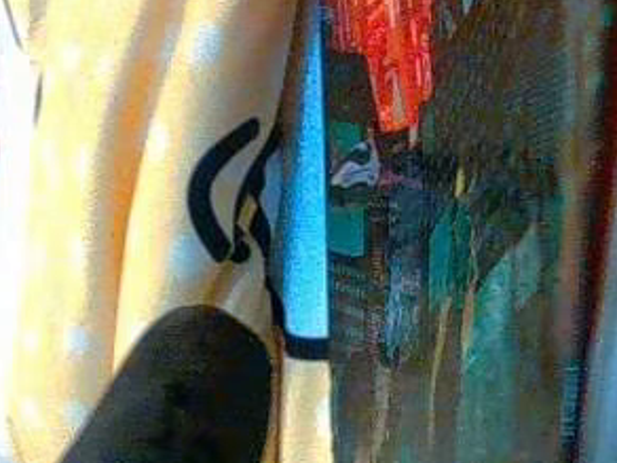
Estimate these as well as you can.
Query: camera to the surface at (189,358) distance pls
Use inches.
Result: 3.3 inches.
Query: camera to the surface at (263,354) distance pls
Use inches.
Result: 3.8 inches.
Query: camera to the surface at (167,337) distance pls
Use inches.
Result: 3.6 inches.
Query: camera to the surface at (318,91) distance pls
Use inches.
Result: 8.4 inches.
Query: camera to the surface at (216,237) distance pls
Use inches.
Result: 8.7 inches.
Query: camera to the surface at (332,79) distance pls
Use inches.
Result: 8.0 inches.
